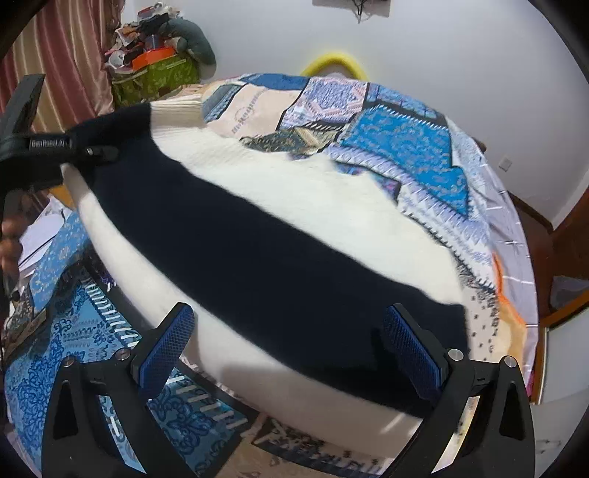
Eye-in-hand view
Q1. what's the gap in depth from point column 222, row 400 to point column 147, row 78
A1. approx. 78.3cm

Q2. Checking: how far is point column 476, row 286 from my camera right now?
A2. approx. 22.1cm

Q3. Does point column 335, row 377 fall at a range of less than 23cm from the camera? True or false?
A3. true

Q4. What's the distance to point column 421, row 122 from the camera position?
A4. approx. 40.7cm

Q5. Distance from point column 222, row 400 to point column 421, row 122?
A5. approx. 60.2cm

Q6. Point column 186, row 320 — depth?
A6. approx. 9.8cm

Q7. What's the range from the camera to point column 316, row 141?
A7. approx. 37.4cm

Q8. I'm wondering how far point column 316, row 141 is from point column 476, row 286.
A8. approx. 35.0cm

